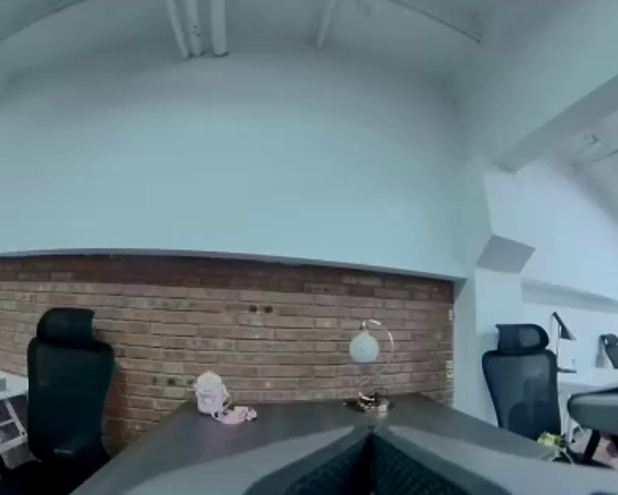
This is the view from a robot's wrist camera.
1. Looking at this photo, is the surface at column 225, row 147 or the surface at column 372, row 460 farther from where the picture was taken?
Looks like the surface at column 225, row 147.
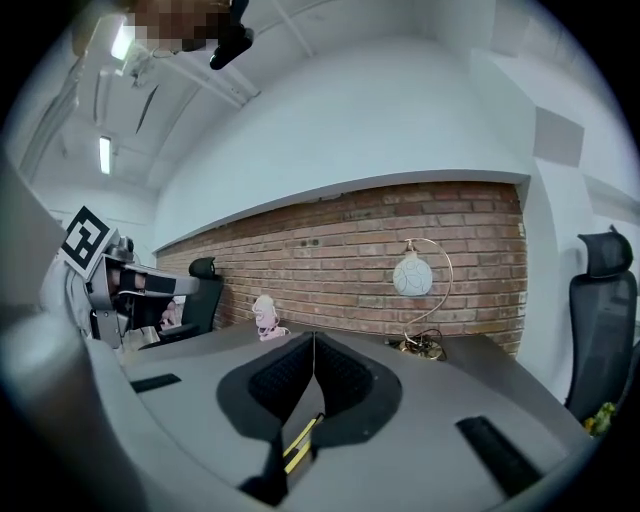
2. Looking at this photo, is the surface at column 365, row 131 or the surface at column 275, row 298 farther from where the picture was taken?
Looks like the surface at column 275, row 298.
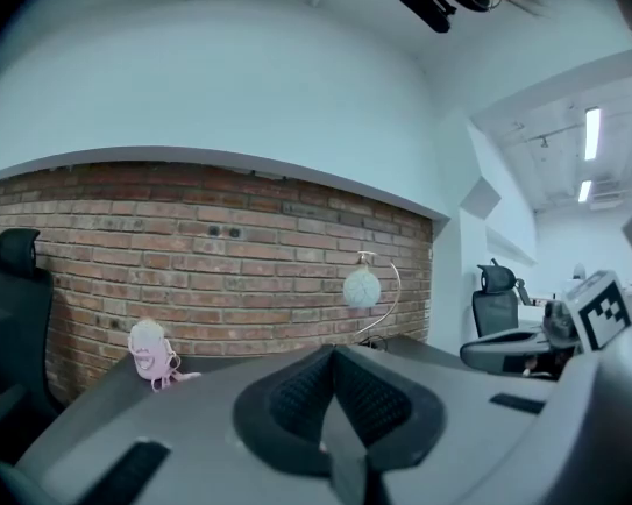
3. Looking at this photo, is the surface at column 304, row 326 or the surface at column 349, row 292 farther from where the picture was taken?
Looks like the surface at column 304, row 326.
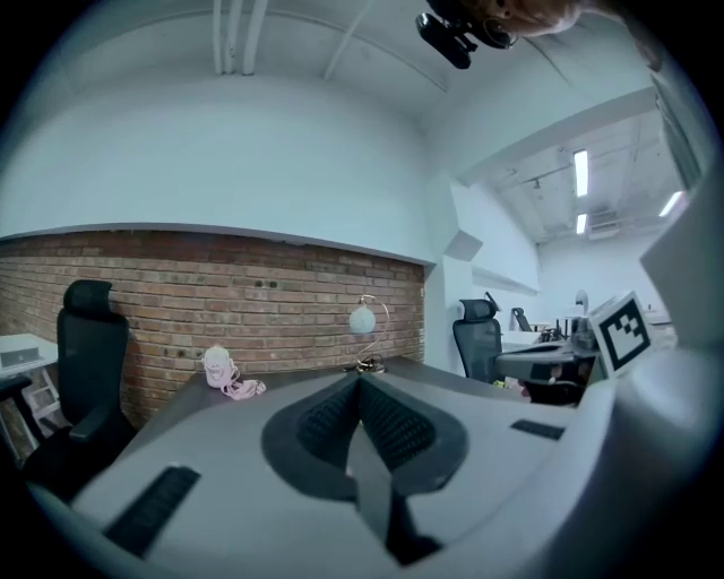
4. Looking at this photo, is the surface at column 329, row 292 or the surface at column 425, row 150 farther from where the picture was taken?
Looks like the surface at column 425, row 150.
